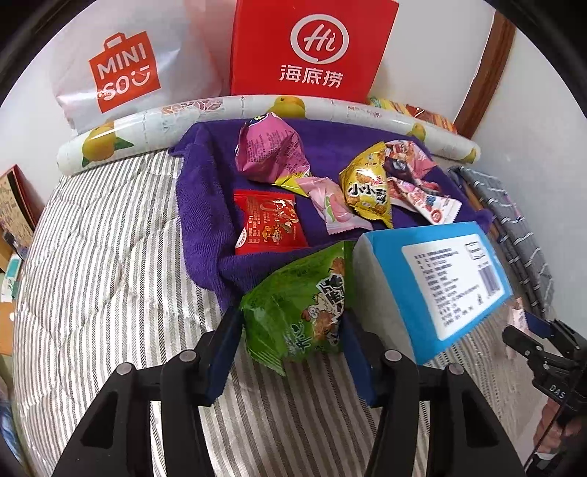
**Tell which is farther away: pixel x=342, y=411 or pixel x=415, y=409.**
Pixel x=342, y=411

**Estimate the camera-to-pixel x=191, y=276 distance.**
Approx. 126 mm

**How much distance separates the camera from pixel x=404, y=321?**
Approx. 106 mm

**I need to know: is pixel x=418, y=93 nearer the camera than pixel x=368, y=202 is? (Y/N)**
N

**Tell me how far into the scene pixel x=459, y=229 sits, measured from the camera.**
Approx. 155 mm

